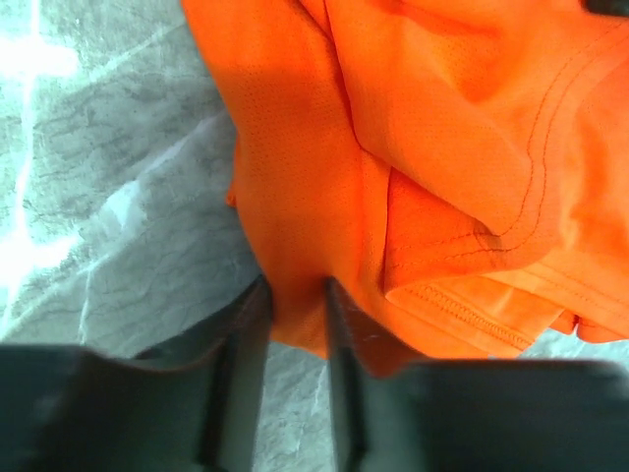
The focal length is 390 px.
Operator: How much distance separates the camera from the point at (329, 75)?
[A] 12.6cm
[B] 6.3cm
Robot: [A]
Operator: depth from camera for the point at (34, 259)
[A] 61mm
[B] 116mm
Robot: [B]
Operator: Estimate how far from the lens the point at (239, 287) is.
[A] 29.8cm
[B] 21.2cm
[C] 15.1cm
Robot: [C]
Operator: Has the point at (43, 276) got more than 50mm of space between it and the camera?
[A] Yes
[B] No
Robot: [A]
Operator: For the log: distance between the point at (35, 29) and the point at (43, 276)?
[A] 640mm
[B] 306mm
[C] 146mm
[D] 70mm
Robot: [D]
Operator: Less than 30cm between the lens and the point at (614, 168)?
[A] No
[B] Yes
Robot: [B]
